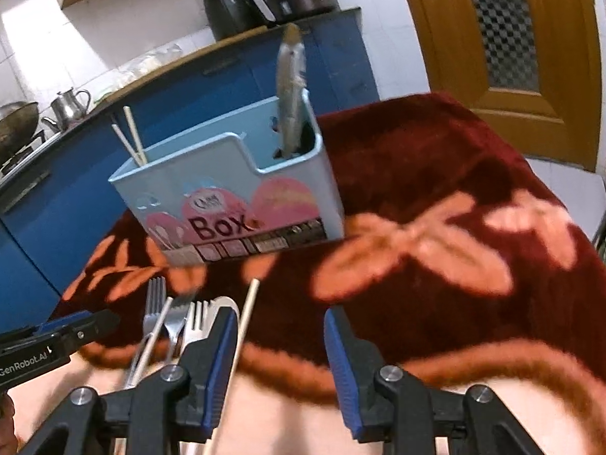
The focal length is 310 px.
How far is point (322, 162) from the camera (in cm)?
23.1
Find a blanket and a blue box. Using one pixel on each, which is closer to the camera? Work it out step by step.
Blanket: pixel (460, 265), depth ≈ 18.1 cm
Blue box: pixel (211, 194), depth ≈ 23.9 cm
Compare the depths: 18.1 < 23.9
Closer: blanket
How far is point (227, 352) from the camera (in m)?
0.10
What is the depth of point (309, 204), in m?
0.24
